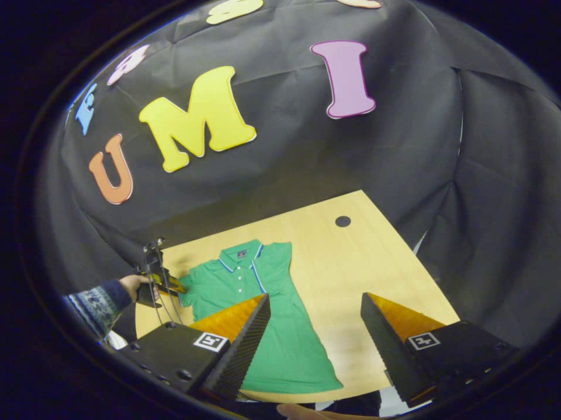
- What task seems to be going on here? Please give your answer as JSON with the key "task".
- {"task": "handling a shirt laid out on a table with grippers, possibly to fold it"}
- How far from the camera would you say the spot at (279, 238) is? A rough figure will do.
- 65 centimeters
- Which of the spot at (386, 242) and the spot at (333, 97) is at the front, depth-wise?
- the spot at (333, 97)
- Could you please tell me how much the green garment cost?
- I'm sorry, but the photo doesn't show what the green garment cost.
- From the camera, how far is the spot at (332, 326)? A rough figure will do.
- 34 centimeters
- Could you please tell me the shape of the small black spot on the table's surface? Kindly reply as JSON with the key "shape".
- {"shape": "round"}
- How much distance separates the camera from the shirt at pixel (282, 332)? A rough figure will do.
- 36 centimeters
